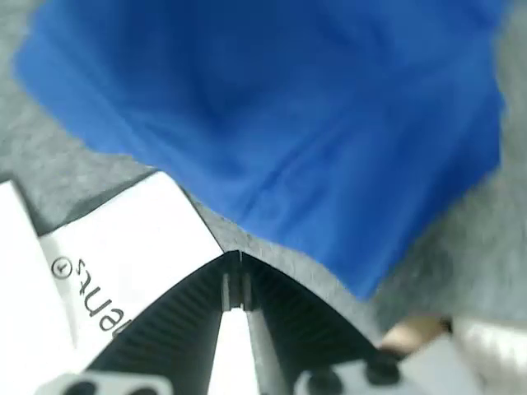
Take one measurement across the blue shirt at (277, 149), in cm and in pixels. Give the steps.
True span ≈ 19.9 cm
Edge pixels: (95, 149), (499, 149)
Apparent span = 499 − 95 = 404 px
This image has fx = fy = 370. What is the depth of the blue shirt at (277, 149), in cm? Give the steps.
Distance = focal length × true span / apparent span = 370 × 19.9 / 404 = 18.2 cm
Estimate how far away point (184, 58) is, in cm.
16.8
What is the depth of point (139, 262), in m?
0.197
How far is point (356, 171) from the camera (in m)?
0.185
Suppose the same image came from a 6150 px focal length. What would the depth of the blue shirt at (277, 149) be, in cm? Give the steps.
Distance = focal length × true span / apparent span = 6150 × 19.9 / 404 = 302.9 cm
